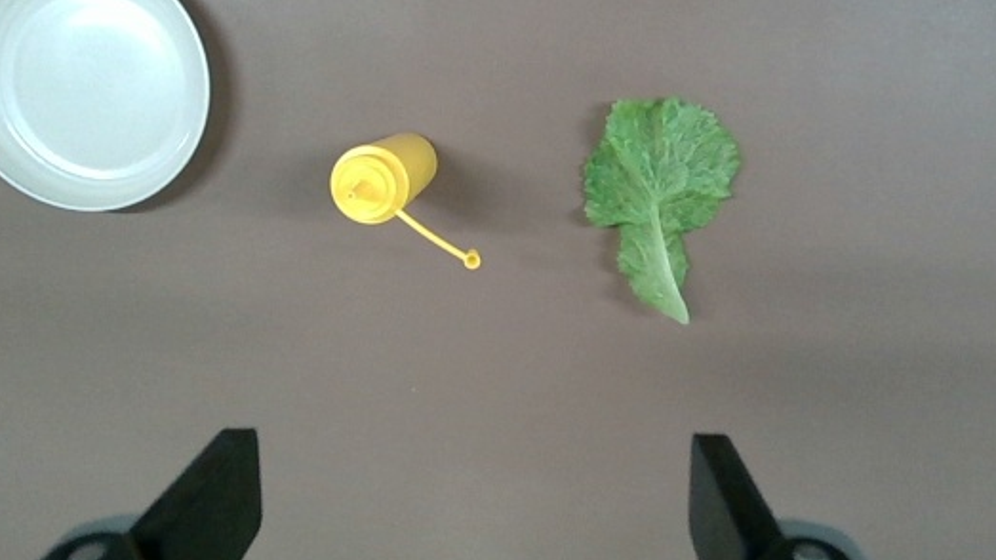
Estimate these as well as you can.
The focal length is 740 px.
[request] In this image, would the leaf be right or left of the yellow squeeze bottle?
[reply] right
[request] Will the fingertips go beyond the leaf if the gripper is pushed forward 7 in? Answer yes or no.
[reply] No
